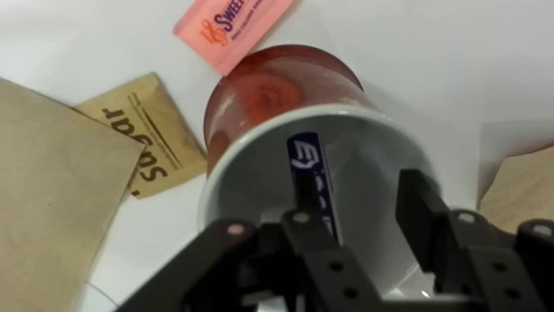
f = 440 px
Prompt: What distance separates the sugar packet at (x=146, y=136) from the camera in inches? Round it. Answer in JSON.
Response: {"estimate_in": 9}

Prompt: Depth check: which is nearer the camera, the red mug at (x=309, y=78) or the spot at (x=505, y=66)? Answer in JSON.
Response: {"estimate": "red mug at (x=309, y=78)"}

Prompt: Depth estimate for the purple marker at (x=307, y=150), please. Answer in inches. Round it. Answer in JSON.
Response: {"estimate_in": 8}

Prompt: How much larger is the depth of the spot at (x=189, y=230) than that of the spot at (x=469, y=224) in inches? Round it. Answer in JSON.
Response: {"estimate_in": 6}

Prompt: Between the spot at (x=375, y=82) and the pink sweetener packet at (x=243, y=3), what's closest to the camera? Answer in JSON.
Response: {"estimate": "pink sweetener packet at (x=243, y=3)"}

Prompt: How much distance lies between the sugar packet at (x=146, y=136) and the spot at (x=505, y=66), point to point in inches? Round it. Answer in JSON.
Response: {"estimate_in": 8}

